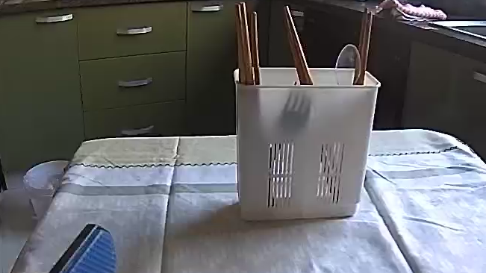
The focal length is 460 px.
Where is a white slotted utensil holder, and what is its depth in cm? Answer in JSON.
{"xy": [305, 141], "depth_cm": 46.2}
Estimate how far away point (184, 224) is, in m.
0.47
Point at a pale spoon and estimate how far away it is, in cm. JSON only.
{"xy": [346, 59], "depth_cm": 49.9}
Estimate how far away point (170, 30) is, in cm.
184.4
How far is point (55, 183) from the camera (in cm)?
154.7
